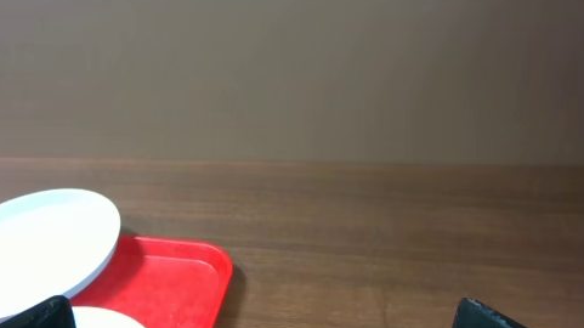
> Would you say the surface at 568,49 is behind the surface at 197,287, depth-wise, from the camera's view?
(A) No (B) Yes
(B) Yes
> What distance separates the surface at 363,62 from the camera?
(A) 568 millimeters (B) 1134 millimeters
(A) 568 millimeters
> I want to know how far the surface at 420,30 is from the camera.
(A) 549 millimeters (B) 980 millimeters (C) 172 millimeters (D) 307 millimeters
(A) 549 millimeters
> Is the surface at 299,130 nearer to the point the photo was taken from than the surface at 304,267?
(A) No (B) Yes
(A) No
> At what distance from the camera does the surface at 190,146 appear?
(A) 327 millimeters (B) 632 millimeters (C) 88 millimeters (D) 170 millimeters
(B) 632 millimeters
